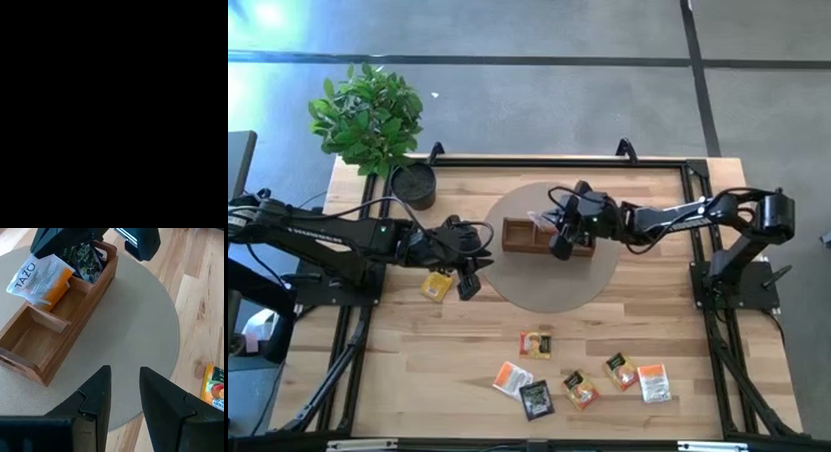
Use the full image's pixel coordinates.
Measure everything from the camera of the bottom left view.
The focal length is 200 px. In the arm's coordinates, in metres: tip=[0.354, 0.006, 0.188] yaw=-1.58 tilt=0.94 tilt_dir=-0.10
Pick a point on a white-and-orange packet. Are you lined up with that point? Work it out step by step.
White-and-orange packet: pixel (40, 279)
Where the gripper would land if lowered straight down: (102, 432)
Error right in the picture ~ -0.093 m
Error up in the picture ~ 0.167 m
Picture right, in the arm's axes = (cos(yaw), sin(yaw)) = (cos(-1.58), sin(-1.58)) = (-0.009, -1.000)
Picture up, in the arm's axes = (-sin(yaw), cos(yaw)) = (1.000, -0.009)
Move = error right * picture right + error up * picture up = -0.093 * (-0.009, -1.000) + 0.167 * (1.000, -0.009) = (0.168, 0.091) m
Target = tip + move = (0.354, 0.006) + (0.168, 0.091) = (0.522, 0.097) m
Length of the move = sqrt(0.168**2 + 0.091**2) = 0.191 m
Lined up (within 0.02 m)? 0.191 >= 0.02, so no
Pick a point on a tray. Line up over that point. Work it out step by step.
Tray: pixel (50, 321)
Where the gripper would land if lowered straight down: (102, 432)
Error right in the picture ~ -0.082 m
Error up in the picture ~ 0.140 m
Picture right, in the arm's axes = (cos(yaw), sin(yaw)) = (cos(-1.58), sin(-1.58)) = (-0.009, -1.000)
Picture up, in the arm's axes = (-sin(yaw), cos(yaw)) = (1.000, -0.009)
Move = error right * picture right + error up * picture up = -0.082 * (-0.009, -1.000) + 0.140 * (1.000, -0.009) = (0.141, 0.081) m
Target = tip + move = (0.354, 0.006) + (0.141, 0.081) = (0.495, 0.087) m
Length of the move = sqrt(0.141**2 + 0.081**2) = 0.163 m
Lined up to begin with (within 0.02 m)? 0.163 >= 0.02, so no
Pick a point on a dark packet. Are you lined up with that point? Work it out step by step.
Dark packet: pixel (85, 260)
Where the gripper would land if lowered straight down: (102, 432)
Error right in the picture ~ -0.039 m
Error up in the picture ~ 0.243 m
Picture right, in the arm's axes = (cos(yaw), sin(yaw)) = (cos(-1.58), sin(-1.58)) = (-0.009, -1.000)
Picture up, in the arm's axes = (-sin(yaw), cos(yaw)) = (1.000, -0.009)
Move = error right * picture right + error up * picture up = -0.039 * (-0.009, -1.000) + 0.243 * (1.000, -0.009) = (0.243, 0.037) m
Target = tip + move = (0.354, 0.006) + (0.243, 0.037) = (0.597, 0.043) m
Length of the move = sqrt(0.243**2 + 0.037**2) = 0.246 m
Lined up (within 0.02 m)? 0.246 >= 0.02, so no
